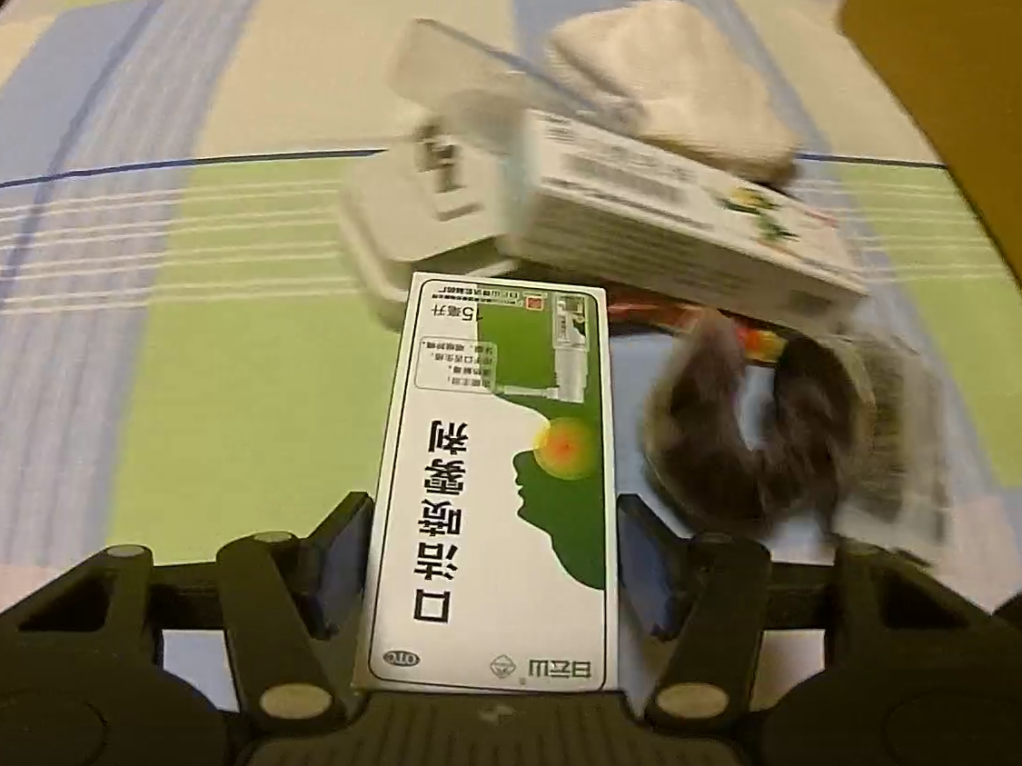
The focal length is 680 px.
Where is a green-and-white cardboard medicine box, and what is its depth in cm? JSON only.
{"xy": [494, 555], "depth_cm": 13.0}
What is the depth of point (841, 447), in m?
0.17
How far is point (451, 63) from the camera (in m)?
0.23
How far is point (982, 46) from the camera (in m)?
0.25
